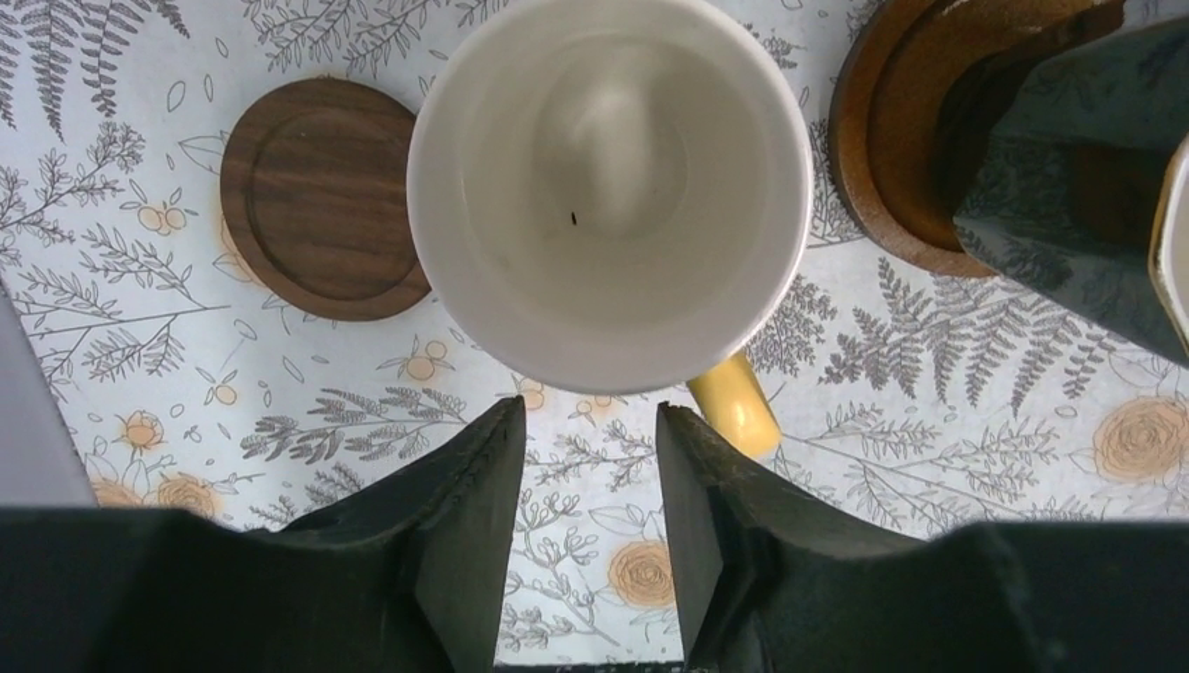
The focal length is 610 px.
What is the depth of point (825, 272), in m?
0.231
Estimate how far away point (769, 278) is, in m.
0.103
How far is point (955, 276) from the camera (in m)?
0.229
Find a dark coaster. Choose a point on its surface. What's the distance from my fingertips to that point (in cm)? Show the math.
Where the fingertips would meet: at (588, 419), depth ≈ 14.9 cm
Dark coaster: at (316, 157), depth ≈ 21.9 cm
Ahead = object depth - fingertip depth = 21.9 - 14.9 = 7.0 cm
Right of the fingertips ≈ -10.1 cm
Down from the fingertips ≈ -8.7 cm
Distance = √(ahead² + right² + down²) = √(7.0² + (-10.1)² + (-8.7)²) = 15.1 cm
